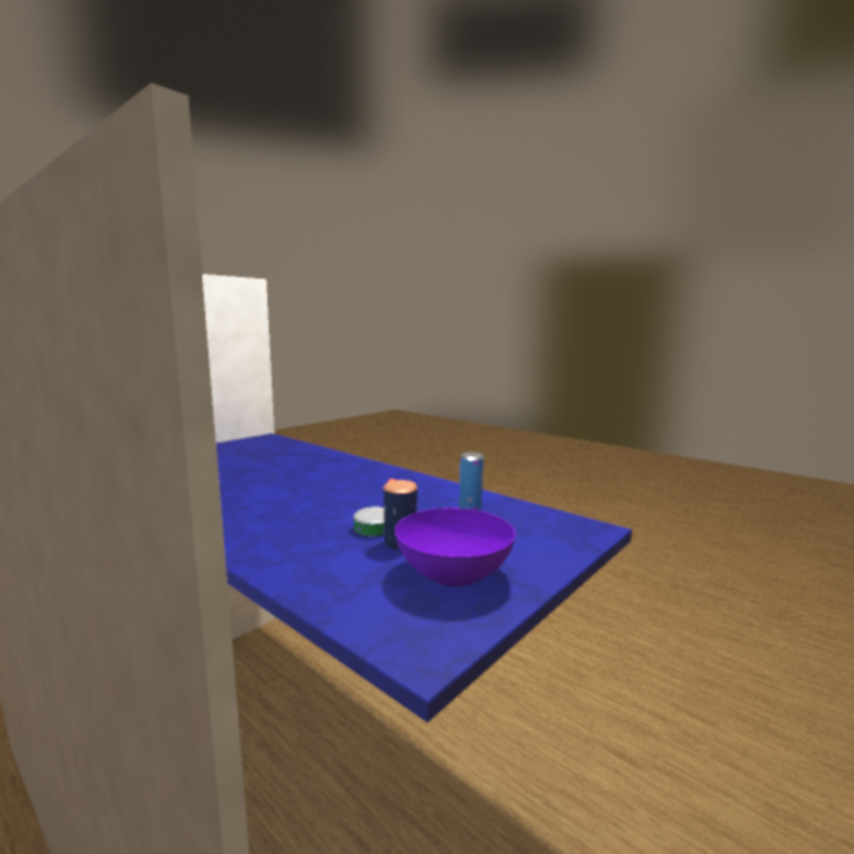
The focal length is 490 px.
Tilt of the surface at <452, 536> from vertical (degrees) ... 39
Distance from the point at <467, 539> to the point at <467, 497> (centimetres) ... 21.0
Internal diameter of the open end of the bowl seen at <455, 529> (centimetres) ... 20.2
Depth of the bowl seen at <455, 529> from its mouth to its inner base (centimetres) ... 8.0
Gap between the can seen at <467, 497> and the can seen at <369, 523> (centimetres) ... 17.6
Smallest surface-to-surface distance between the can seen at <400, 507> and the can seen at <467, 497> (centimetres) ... 18.3
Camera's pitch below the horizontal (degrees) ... 12
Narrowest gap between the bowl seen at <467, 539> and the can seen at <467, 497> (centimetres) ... 18.3
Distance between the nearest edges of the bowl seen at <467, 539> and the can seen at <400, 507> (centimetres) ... 2.1
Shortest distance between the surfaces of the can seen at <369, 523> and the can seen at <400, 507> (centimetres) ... 1.6
